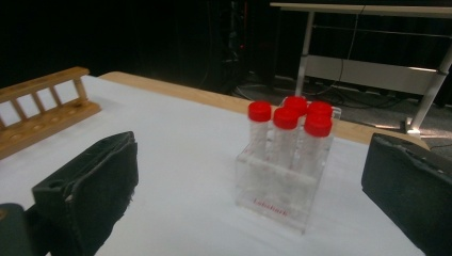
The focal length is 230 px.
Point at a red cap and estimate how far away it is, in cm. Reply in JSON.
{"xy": [259, 108], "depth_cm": 19.9}
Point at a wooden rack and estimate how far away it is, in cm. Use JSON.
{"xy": [38, 126], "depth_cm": 38.8}
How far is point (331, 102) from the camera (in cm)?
180.5
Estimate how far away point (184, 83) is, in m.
1.721
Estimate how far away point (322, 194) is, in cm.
28.0
